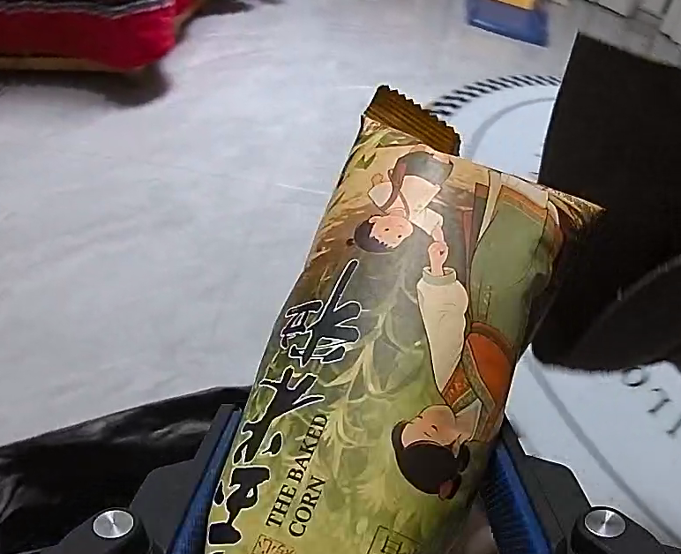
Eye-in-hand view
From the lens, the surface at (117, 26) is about 1.156 m away.
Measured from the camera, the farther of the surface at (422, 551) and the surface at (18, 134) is the surface at (18, 134).
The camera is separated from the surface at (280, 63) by 1.563 m.
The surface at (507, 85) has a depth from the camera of 0.615 m.
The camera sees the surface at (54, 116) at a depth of 1.212 m.
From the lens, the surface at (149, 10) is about 1.151 m away.
